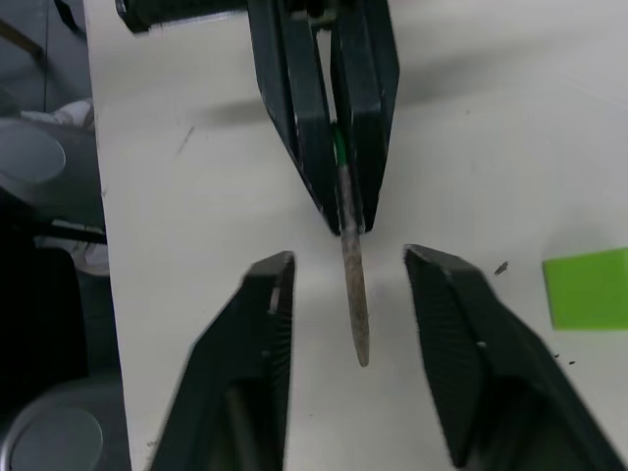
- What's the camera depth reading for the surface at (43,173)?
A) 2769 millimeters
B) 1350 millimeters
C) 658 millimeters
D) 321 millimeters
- D
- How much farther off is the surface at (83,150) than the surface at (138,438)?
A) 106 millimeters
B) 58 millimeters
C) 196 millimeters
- C
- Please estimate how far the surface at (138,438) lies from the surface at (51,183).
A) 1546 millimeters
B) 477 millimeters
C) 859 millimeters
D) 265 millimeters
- D
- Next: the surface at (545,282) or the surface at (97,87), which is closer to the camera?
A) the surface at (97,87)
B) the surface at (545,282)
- B
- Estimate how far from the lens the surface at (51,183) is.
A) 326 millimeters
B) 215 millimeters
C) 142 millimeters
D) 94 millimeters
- A
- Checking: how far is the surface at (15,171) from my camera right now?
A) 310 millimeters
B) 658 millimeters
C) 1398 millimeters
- A
